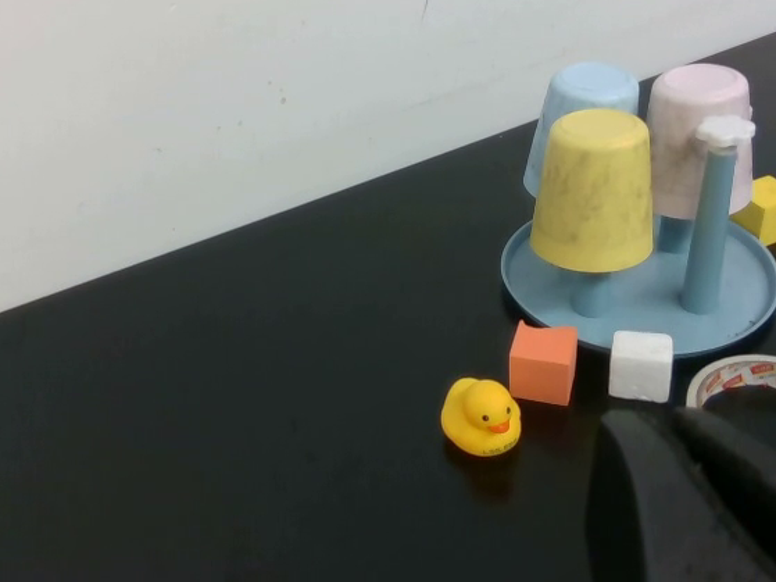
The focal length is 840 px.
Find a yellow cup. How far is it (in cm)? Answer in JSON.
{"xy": [593, 214], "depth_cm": 55.8}
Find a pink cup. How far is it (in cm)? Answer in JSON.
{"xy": [696, 92], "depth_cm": 58.2}
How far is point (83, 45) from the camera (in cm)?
62.0
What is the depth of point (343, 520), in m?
0.49
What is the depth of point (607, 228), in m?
0.56
